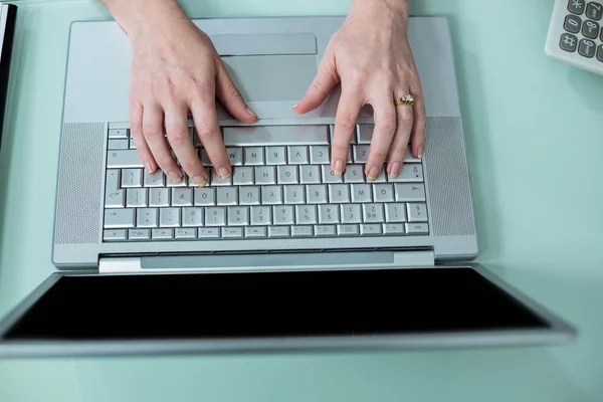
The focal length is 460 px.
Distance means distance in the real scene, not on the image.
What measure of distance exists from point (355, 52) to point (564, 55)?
27 cm

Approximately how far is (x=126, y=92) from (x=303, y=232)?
0.27 meters

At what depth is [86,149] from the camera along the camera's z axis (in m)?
0.53

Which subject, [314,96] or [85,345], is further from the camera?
[314,96]

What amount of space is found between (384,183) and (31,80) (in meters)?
0.46

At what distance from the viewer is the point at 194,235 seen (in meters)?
0.51

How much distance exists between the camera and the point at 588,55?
584mm

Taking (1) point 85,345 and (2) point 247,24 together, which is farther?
(2) point 247,24

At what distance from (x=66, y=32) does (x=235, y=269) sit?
39 cm

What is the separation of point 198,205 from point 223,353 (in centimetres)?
19

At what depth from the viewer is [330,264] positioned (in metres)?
0.51

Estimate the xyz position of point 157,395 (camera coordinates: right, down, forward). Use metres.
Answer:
(-0.15, 0.20, 0.48)

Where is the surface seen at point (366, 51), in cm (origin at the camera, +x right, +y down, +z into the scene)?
(8, -18, 56)

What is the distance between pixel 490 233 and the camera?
0.55 meters

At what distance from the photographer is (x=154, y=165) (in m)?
0.52

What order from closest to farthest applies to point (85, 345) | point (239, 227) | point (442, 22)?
point (85, 345) → point (239, 227) → point (442, 22)

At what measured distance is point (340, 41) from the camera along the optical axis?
0.56 m

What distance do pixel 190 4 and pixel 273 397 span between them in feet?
1.65

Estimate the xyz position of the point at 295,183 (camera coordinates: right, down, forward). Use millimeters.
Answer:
(-6, -20, 520)

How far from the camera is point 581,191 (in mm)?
561

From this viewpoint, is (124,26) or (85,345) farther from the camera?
(124,26)

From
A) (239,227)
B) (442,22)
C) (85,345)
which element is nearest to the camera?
(85,345)

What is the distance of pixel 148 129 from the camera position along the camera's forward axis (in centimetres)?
52
